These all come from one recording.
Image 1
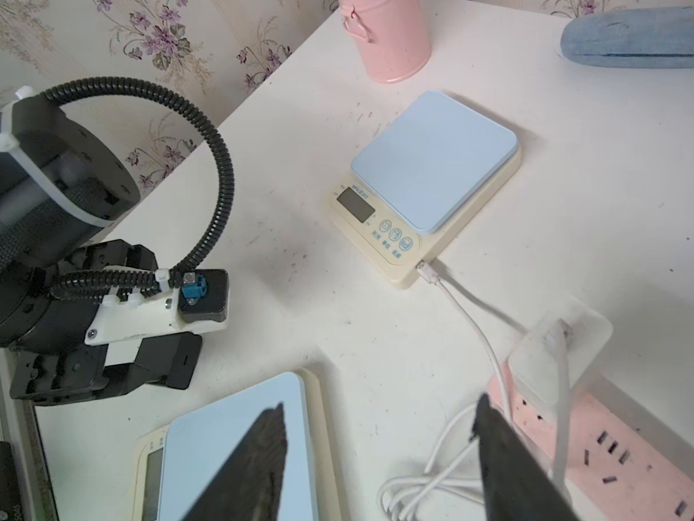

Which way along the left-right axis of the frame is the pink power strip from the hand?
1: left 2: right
2

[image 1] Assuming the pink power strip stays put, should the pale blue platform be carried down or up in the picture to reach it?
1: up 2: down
2

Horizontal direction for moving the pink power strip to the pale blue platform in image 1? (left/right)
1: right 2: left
2

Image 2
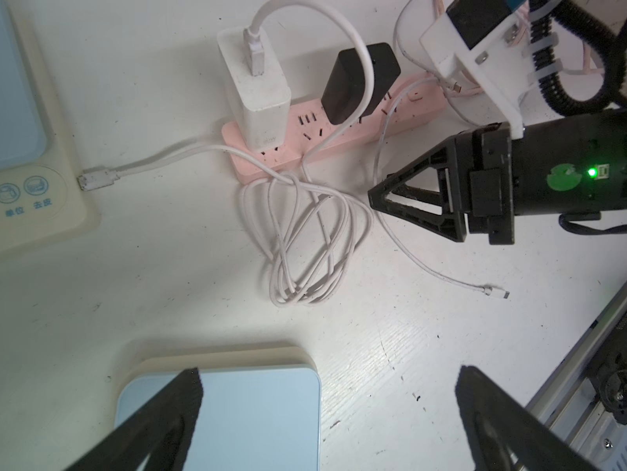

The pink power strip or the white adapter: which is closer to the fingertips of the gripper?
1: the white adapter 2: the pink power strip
1

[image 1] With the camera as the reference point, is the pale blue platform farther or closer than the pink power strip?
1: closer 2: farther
2

